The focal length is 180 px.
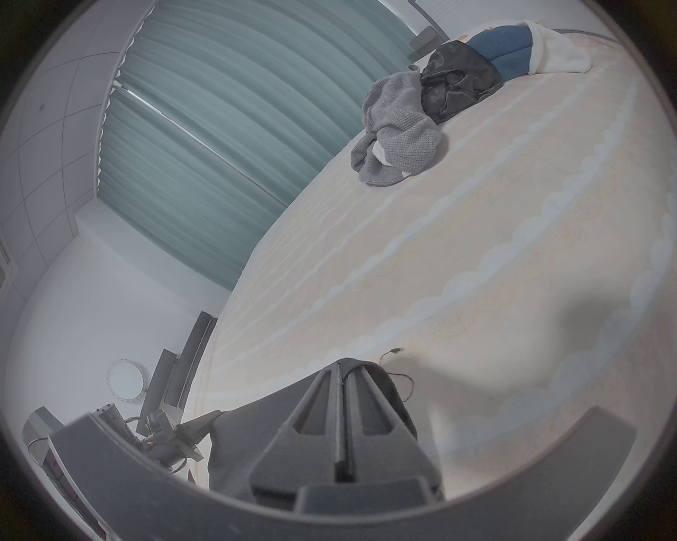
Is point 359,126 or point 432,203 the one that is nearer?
point 432,203

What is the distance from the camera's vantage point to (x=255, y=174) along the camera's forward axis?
4.412 ft

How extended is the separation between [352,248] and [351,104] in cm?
138.1

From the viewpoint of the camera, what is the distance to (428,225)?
149 mm

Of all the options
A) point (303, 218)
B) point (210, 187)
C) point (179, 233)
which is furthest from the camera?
point (179, 233)

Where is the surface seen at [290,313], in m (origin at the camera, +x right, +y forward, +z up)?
(-0.070, 0.260, -0.062)

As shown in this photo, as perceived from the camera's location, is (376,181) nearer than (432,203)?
No

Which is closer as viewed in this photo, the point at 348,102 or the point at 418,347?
the point at 418,347

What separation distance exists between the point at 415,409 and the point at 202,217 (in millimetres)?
2189

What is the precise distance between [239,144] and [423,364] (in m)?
1.72

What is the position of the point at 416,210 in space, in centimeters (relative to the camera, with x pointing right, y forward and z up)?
(7.9, 17.1, 6.1)

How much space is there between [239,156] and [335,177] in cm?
122.3

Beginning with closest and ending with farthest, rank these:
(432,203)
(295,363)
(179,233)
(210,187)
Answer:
(432,203)
(295,363)
(210,187)
(179,233)

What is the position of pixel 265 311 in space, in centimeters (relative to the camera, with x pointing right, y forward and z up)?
(-14.7, 35.2, -8.2)

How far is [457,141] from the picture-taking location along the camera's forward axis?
0.572ft

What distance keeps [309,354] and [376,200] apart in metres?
0.22

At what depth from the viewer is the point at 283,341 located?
0.766 ft

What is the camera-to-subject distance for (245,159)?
1.25m

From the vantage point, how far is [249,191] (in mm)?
1445

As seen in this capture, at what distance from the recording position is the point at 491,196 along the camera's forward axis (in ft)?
0.36

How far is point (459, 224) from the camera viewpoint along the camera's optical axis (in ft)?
0.41

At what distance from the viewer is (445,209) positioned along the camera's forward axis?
0.467ft

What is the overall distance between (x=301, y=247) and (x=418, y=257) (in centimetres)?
30.1
